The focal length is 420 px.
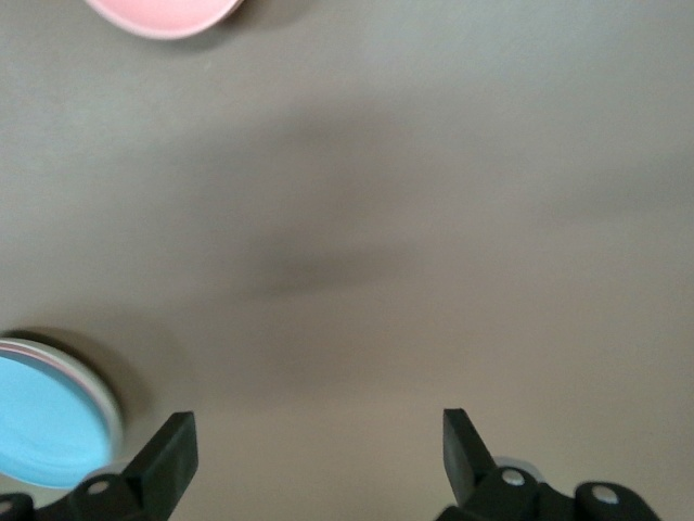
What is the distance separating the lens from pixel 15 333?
1.492 feet

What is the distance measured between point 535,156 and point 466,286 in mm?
119

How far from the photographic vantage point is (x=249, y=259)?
384 millimetres

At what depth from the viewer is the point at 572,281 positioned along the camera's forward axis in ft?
1.160

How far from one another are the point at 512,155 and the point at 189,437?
11.19 inches

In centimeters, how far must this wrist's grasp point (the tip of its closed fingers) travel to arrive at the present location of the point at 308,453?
35.1

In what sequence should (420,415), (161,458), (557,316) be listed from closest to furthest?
(161,458), (557,316), (420,415)

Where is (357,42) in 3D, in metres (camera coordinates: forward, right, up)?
(0.299, 0.005, 0.157)

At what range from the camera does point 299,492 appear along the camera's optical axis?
1.646ft

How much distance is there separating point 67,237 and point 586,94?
0.457 meters

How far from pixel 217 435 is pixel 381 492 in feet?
0.656

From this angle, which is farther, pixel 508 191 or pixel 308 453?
pixel 308 453

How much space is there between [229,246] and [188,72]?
0.480 feet

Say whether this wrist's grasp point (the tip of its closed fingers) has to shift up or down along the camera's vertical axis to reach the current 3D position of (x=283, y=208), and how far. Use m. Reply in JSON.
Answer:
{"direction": "up", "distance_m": 0.105}

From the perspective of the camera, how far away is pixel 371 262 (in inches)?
14.54

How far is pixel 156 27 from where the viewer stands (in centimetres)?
28.9

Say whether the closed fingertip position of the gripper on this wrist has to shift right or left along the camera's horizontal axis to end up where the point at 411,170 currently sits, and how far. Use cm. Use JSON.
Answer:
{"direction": "right", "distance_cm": 6.0}

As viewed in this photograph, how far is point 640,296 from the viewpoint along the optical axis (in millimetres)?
352

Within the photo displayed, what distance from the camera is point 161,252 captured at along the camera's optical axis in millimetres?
392

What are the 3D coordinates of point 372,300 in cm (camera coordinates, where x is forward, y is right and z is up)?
(38.5, 2.1, -3.5)

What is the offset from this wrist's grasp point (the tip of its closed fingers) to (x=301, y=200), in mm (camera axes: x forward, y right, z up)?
(190, -29, 112)

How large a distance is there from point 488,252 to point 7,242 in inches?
17.94

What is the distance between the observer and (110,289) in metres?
0.417

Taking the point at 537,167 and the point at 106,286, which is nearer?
the point at 537,167

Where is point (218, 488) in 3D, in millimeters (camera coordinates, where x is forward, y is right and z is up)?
(515, -163, -281)

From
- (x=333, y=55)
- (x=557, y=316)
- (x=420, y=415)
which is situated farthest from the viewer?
(x=420, y=415)

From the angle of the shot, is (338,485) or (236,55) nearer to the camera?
(236,55)
